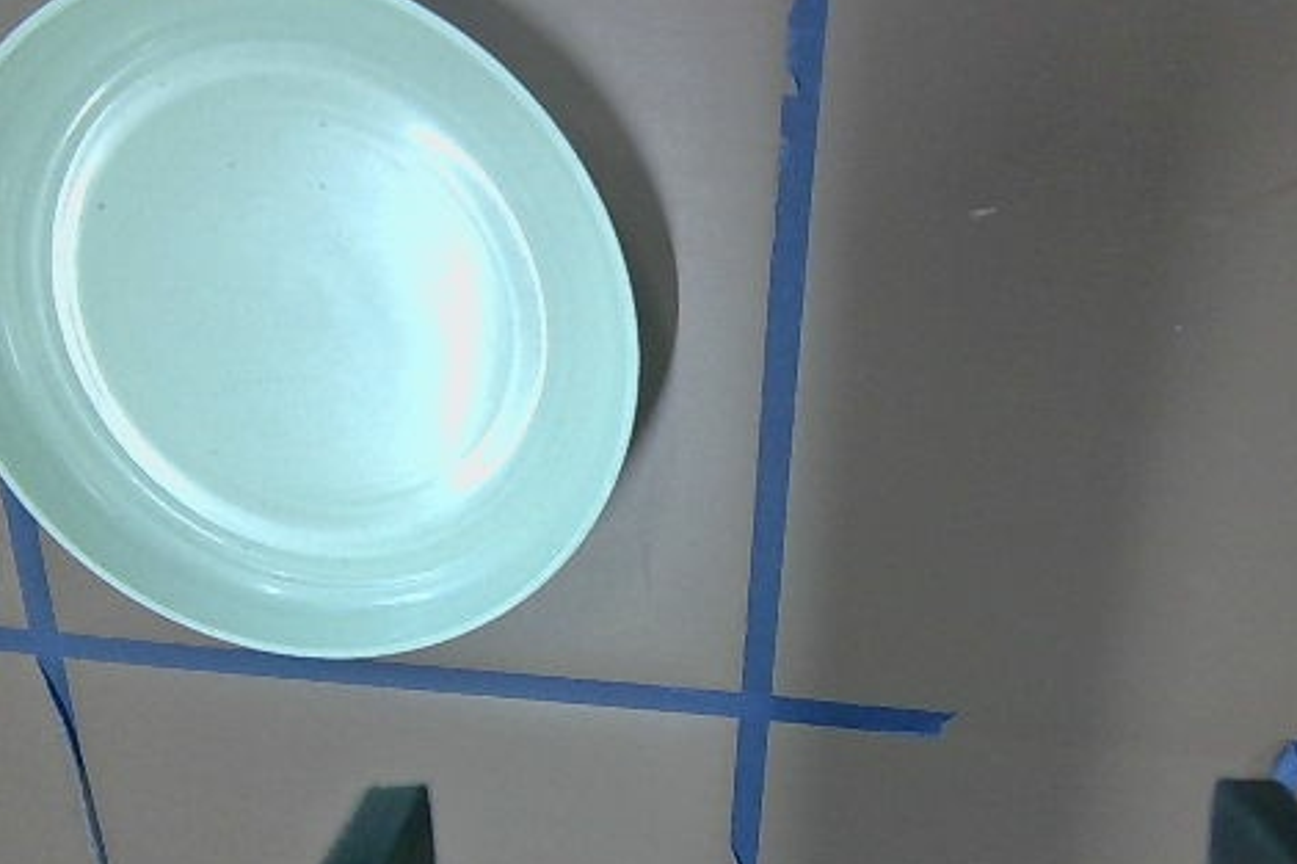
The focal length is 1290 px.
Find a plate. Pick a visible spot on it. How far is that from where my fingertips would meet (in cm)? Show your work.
Where the fingertips would meet: at (817, 812), depth ≈ 15.9 cm
Plate: at (285, 302), depth ≈ 36.8 cm
Forward = object depth − fingertip depth = 36.8 − 15.9 = 20.9 cm
Right of the fingertips ≈ -13.7 cm
Down from the fingertips ≈ -9.5 cm
Distance = √(forward² + right² + down²) = √(20.9² + (-13.7)² + (-9.5)²) = 26.7 cm
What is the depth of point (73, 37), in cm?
32.9
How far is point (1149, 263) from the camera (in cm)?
34.7
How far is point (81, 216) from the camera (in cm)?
36.0
